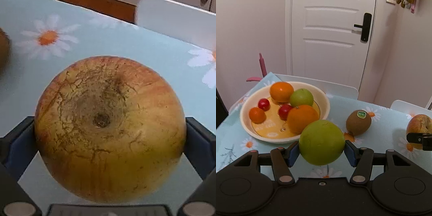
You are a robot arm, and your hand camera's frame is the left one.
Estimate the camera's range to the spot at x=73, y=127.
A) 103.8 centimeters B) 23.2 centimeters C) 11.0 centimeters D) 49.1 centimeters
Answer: C) 11.0 centimeters
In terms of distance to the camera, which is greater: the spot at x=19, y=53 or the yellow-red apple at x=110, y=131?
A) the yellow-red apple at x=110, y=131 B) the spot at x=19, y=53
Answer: B) the spot at x=19, y=53
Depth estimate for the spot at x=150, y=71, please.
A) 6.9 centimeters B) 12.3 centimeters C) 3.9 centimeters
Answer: B) 12.3 centimeters
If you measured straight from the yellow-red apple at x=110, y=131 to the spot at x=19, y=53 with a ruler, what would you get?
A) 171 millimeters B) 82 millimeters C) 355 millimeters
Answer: A) 171 millimeters
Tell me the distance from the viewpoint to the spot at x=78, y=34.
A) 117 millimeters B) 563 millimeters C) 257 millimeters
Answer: C) 257 millimeters
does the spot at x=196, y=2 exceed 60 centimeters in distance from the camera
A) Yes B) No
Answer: A) Yes
